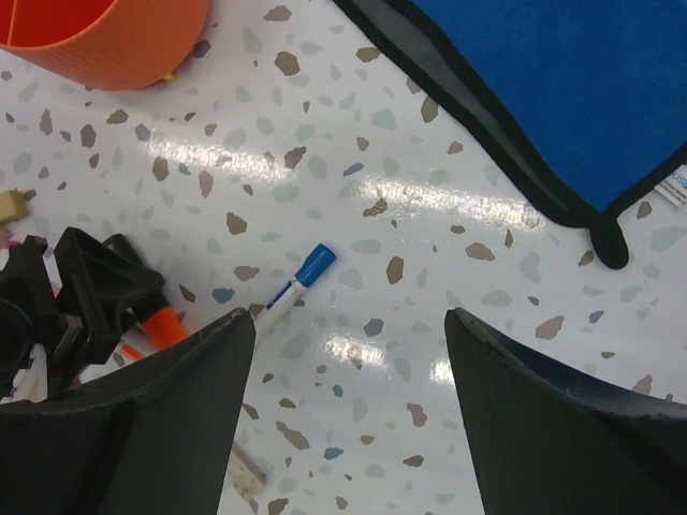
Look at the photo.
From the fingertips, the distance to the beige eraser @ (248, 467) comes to 24.2 centimetres.
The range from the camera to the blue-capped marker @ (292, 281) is 31.0 centimetres.
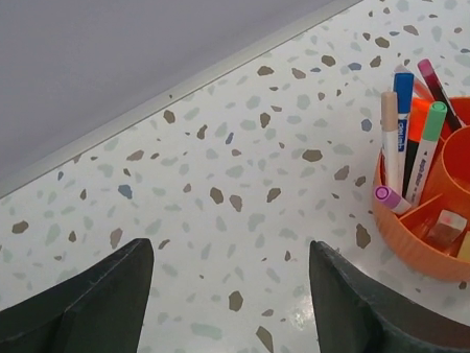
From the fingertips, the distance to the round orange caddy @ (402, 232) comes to 21.3 centimetres.
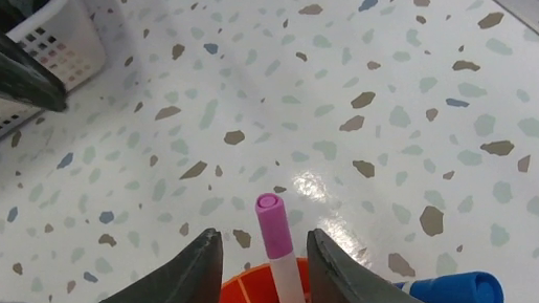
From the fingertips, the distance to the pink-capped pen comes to 3.5 centimetres.
